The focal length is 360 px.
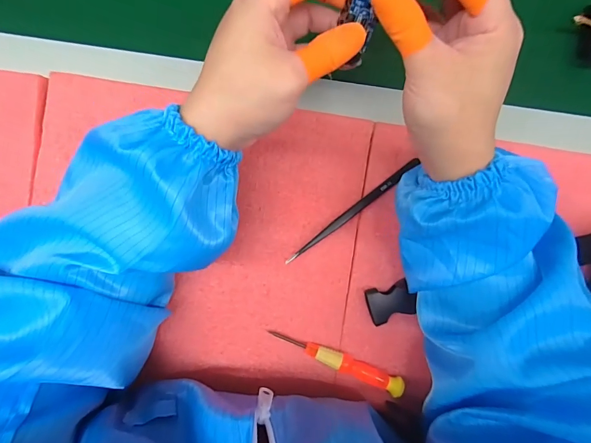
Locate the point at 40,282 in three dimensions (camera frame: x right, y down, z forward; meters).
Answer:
(-0.151, 0.036, 0.213)

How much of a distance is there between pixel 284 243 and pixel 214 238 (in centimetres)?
9.5

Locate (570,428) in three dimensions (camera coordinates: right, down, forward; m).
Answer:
(0.148, 0.111, 0.193)

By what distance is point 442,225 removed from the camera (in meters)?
0.220

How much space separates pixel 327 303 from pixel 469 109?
181 mm

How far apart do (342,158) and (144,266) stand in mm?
176

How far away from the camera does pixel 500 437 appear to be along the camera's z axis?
0.221m

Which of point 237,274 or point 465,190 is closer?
point 465,190

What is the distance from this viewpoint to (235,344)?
0.986 ft

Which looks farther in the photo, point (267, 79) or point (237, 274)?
point (237, 274)

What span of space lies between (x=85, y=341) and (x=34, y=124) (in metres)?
0.195

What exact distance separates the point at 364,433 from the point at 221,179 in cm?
18.4

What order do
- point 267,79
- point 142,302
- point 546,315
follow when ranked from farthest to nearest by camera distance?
point 142,302, point 546,315, point 267,79

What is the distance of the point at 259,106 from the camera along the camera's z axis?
196 mm

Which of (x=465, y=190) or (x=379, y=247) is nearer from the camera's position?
(x=465, y=190)

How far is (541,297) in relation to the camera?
21.4 cm

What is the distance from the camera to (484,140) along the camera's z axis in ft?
0.704

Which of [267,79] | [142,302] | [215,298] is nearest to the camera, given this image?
[267,79]

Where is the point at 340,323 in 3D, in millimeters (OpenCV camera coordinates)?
(38, 87, 303)

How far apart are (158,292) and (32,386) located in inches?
3.45

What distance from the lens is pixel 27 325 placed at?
214mm

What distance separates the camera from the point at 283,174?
0.299 m

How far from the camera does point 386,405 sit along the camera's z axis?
303 mm
